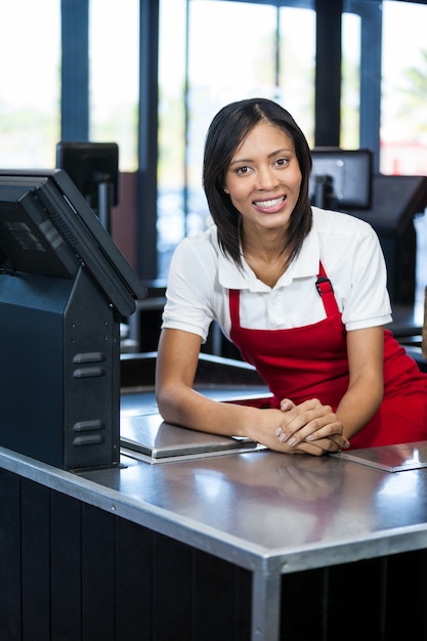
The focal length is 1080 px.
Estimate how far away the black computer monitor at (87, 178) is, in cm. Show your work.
Opposite edges: (94, 142), (94, 209)
True size ≈ 29.6 cm
Apparent size = 209 - 142 = 67 px
Distance from the camera = focal length × true size / apparent size = 1080 × 29.6 / 67 = 477.1 cm
